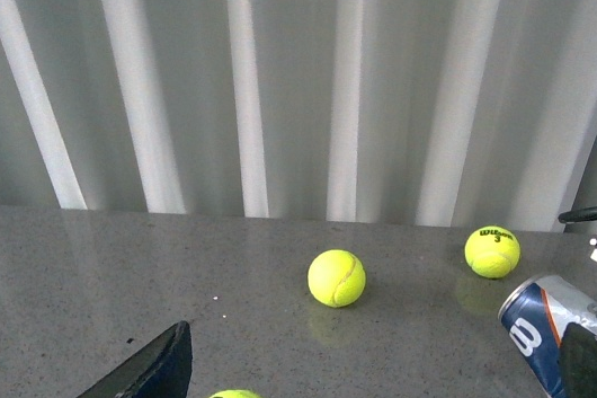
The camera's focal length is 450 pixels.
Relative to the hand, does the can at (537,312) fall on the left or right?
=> right
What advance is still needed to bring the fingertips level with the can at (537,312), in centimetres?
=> 20.9 cm
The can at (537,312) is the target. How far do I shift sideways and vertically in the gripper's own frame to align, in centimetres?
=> 15.9 cm to the right, then 15.7 cm down
